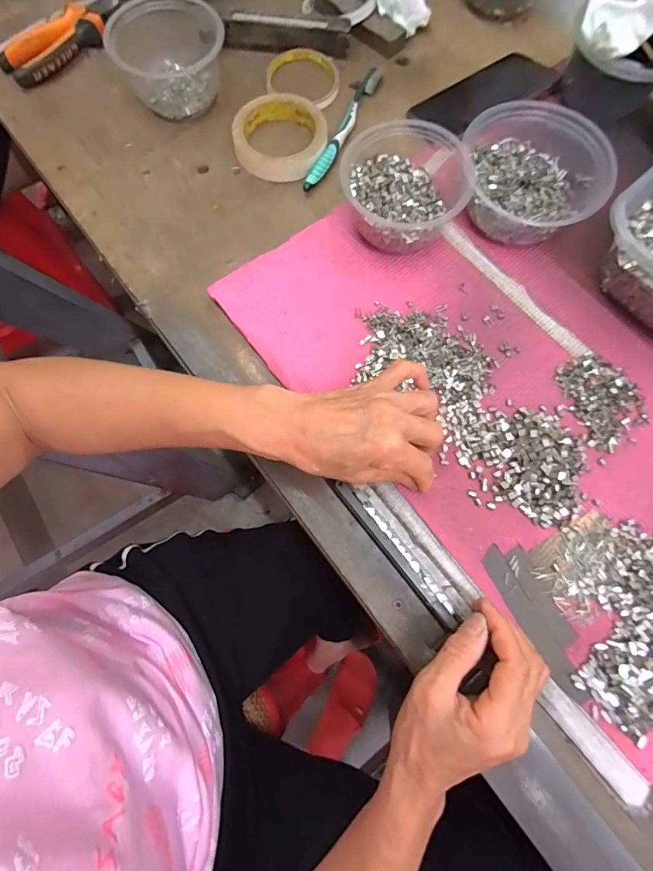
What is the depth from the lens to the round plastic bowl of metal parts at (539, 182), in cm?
41.1
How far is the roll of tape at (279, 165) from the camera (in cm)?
45.9
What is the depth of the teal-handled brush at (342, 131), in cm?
47.4
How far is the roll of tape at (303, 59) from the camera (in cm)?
49.6
